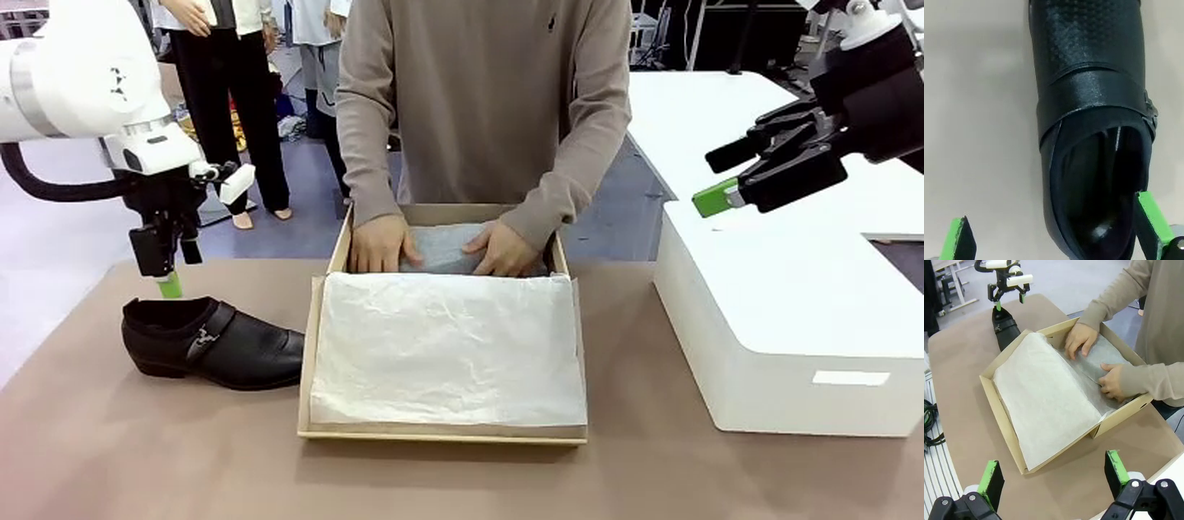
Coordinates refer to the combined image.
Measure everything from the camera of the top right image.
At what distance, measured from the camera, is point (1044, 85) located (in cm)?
18.3

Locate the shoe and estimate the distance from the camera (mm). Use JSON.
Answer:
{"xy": [1090, 78], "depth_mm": 165}

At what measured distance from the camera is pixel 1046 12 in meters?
0.183

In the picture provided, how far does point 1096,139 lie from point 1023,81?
88mm

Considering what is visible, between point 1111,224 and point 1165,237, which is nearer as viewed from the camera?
point 1165,237

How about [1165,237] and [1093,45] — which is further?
[1093,45]

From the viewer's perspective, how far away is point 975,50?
22.3 centimetres

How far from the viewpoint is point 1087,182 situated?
0.188 m

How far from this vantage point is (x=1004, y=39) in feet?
0.737

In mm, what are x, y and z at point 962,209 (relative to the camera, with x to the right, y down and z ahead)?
(-85, 75, 263)

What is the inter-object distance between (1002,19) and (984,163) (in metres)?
0.122

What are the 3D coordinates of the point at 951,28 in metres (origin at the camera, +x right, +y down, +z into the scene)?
(-0.080, -0.080, 0.214)

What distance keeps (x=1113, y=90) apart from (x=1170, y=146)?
5.86 inches

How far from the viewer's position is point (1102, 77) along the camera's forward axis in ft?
0.541

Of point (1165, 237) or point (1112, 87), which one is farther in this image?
point (1112, 87)

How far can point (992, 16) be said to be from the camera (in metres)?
0.217

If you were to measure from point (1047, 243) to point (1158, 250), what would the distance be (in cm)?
21.1

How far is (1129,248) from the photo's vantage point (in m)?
0.194
